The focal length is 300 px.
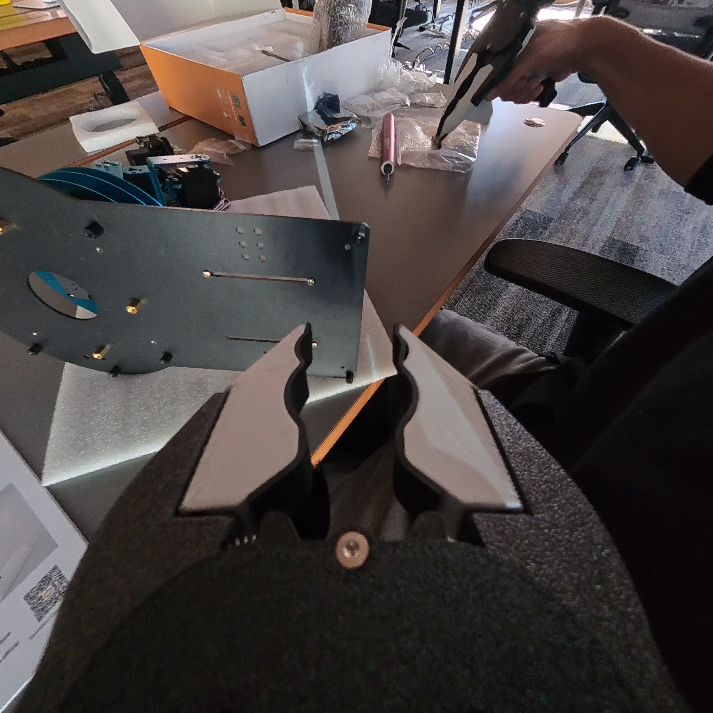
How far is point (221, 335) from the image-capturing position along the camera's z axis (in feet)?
0.74

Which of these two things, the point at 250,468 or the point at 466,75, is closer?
the point at 250,468

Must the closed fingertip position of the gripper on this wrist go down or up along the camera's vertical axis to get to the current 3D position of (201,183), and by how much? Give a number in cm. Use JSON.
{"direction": "up", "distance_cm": 19.0}

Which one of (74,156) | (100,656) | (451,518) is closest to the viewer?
(100,656)

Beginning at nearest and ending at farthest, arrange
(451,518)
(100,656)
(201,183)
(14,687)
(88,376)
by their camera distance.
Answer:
(100,656), (451,518), (14,687), (88,376), (201,183)

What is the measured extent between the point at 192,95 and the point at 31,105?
11.074ft

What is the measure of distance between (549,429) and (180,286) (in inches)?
12.22

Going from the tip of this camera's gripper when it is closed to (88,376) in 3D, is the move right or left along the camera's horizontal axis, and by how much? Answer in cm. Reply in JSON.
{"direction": "left", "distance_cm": 23.2}

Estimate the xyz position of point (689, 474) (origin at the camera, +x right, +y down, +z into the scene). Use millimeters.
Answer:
(173, 61, 156)

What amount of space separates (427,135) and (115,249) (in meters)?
0.51

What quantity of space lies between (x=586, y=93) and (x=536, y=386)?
329.4 centimetres

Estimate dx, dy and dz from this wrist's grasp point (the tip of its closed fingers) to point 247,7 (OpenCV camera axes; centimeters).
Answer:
(-25.2, -79.4, 54.0)

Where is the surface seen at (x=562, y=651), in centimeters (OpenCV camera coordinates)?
(2.8, 4.1, 4.1)

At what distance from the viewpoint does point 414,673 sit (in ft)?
0.13

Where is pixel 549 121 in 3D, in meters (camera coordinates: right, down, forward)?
(0.332, -0.404, 0.515)

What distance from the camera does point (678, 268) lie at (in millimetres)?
1311

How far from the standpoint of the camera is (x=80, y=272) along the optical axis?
0.19 m

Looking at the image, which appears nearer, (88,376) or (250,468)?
(250,468)

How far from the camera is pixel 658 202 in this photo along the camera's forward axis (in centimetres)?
156.8

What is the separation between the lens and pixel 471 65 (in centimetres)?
42.8

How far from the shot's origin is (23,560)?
0.630 ft

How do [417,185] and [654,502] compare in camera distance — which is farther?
[417,185]

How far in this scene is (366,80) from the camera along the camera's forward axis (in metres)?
0.56

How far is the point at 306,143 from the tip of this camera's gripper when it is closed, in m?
0.47

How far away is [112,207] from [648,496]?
0.33m

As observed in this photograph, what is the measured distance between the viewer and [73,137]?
513mm

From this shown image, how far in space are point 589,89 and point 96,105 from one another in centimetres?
392.7
